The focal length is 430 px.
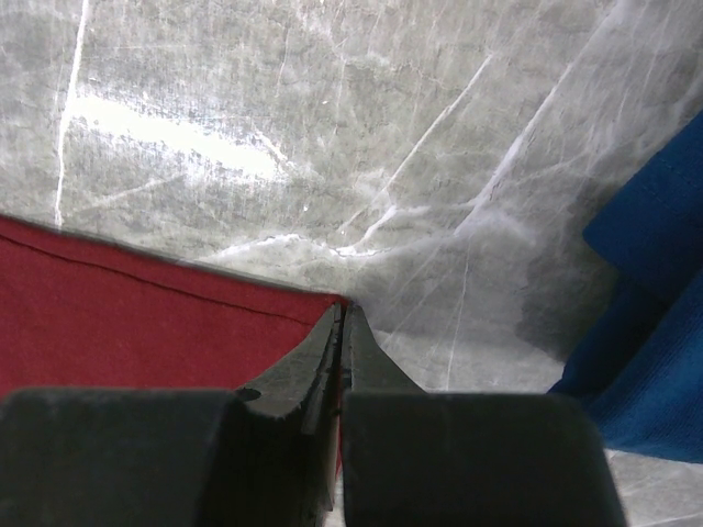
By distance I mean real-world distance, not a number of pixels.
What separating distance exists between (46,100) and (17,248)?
6.2 cm

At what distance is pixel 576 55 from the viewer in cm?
10.0

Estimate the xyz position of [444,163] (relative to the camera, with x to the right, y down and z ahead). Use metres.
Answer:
(0.023, -0.027, 0.119)

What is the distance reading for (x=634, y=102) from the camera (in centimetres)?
10.4

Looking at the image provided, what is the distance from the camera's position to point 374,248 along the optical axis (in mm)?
136

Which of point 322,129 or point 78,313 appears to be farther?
point 78,313

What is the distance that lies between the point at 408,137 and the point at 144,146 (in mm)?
79

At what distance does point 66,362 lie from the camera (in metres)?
0.185

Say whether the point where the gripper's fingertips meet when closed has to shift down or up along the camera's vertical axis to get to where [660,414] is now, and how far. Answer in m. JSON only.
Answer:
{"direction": "down", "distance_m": 0.019}

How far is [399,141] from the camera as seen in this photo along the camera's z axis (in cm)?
11.7

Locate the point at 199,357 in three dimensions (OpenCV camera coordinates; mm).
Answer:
(-65, 38, 172)

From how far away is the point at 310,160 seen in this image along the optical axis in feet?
0.407

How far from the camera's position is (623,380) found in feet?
0.340

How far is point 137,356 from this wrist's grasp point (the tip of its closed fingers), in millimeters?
93

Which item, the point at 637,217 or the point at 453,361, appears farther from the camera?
the point at 453,361

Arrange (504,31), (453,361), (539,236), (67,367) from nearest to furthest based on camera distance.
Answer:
(504,31) → (539,236) → (453,361) → (67,367)

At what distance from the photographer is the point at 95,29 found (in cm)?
11.4

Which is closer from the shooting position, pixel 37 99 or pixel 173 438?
pixel 173 438

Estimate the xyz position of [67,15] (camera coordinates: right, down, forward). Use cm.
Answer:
(-7.8, -6.5, 11.3)

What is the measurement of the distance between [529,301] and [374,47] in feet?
0.291

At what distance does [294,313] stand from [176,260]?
45mm

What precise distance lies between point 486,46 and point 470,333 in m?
0.089

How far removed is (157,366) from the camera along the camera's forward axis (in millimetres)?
178

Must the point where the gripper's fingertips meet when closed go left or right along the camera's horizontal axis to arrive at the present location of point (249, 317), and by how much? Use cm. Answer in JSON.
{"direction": "left", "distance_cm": 3.5}

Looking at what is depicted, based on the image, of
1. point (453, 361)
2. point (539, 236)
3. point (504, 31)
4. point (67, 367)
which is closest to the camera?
point (504, 31)

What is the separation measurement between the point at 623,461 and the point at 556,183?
12.4 centimetres

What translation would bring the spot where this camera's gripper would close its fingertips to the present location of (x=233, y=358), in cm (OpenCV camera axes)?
(-4.5, 2.0, 2.0)
